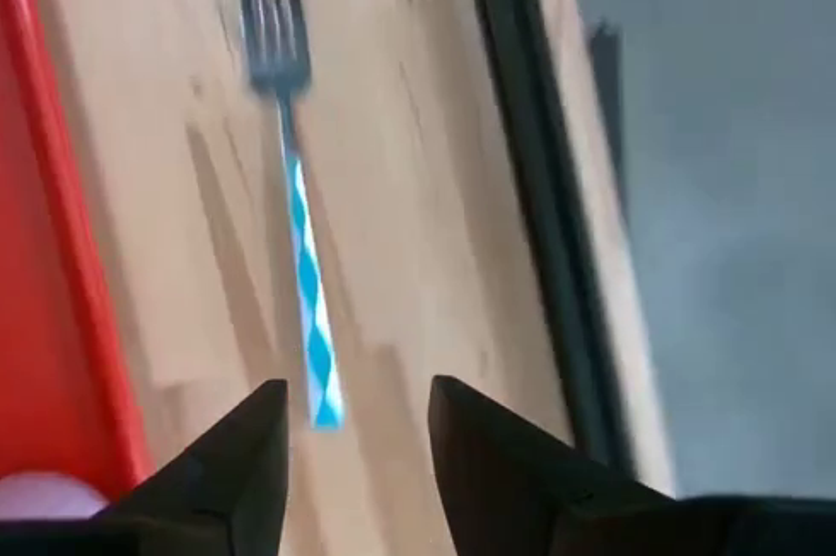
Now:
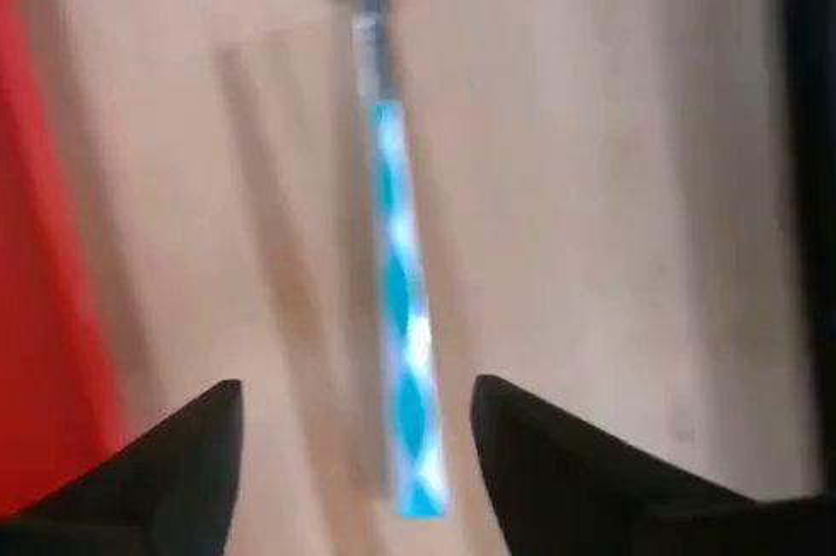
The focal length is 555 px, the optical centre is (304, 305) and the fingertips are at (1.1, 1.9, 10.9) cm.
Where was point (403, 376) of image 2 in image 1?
[313, 330]
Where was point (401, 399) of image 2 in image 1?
[312, 345]
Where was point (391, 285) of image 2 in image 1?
[303, 273]
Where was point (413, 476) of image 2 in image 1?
[321, 400]
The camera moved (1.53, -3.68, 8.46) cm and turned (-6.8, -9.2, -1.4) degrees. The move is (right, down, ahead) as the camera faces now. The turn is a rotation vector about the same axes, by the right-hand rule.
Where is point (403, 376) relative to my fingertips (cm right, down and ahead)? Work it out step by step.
Same point in image 1: (313, 330)
Lens distortion: small
Without the rotation = (313, 330) rotated by (6.8, 9.2, 1.4) degrees = (404, 265)
Shift in y = 265 - 376 = -111 px
Pixels from centre = 265 - 305 = -40 px
Depth = (focal length * move down - pixels from centre * move ahead) / shift = (555 * (-3.68) - (-40) * 8.46) / (-111) = (-2042.4 - (-338.4)) / (-111) = -1704 / (-111) = 15.4 cm
Right of the camera = (x - centre x) * depth / focal length = (403 - 304) * 15.4 / 555 = 2.7 cm
Down from the camera = (y - centre y) * depth / focal length = (376 - 305) * 15.4 / 555 = 2.0 cm
From the fingertips = (right, down, depth) - fingertips = (2.7, 2.0, 15.4) - (1.1, 1.9, 10.9) = (1.6, 0.1, 4.5) cm
If I closed now, would that point be between the fingertips? no
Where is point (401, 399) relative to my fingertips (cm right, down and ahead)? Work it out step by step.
Same point in image 1: (312, 345)
Lens distortion: small
Without the rotation = (312, 345) rotated by (6.8, 9.2, 1.4) degrees = (402, 280)
Shift in y = 280 - 399 = -119 px
Pixels from centre = 280 - 305 = -25 px
Depth = (focal length * move down - pixels from centre * move ahead) / shift = (555 * (-3.68) - (-25) * 8.46) / (-119) = (-2042.4 - (-211.5)) / (-119) = -1830.9 / (-119) = 15.4 cm
Right of the camera = (x - centre x) * depth / focal length = (401 - 304) * 15.4 / 555 = 2.7 cm
Down from the camera = (y - centre y) * depth / focal length = (399 - 305) * 15.4 / 555 = 2.6 cm
From the fingertips = (right, down, depth) - fingertips = (2.7, 2.6, 15.4) - (1.1, 1.9, 10.9) = (1.6, 0.7, 4.5) cm
If I closed now, would that point be between the fingertips? no
